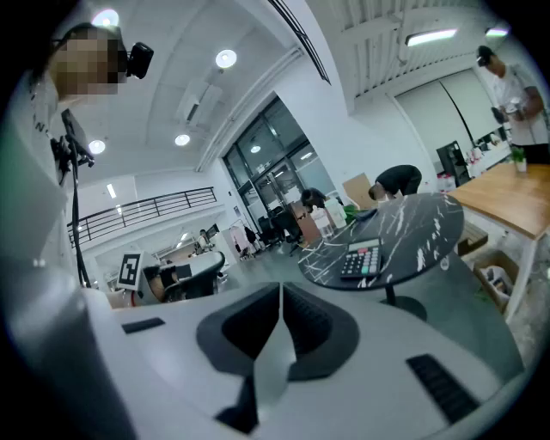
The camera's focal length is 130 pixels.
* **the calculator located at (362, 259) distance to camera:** 33.7 centimeters.
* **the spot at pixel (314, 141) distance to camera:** 308.8 centimeters.
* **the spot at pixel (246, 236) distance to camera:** 468.0 centimeters.
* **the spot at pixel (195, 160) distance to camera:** 495.6 centimeters.
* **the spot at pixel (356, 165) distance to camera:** 272.7 centimeters.
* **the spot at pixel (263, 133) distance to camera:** 413.7 centimeters.
